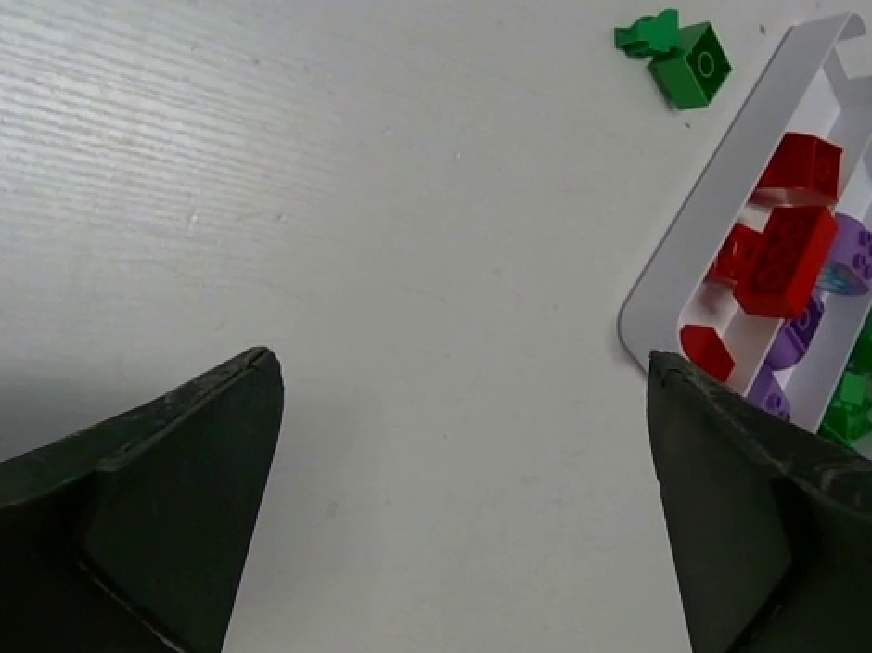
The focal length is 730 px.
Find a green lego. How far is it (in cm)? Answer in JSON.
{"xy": [689, 75], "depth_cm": 37.0}
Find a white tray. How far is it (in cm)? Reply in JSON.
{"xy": [717, 203], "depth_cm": 39.1}
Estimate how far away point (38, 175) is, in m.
0.21
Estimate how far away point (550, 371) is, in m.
0.35
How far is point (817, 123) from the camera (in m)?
0.49
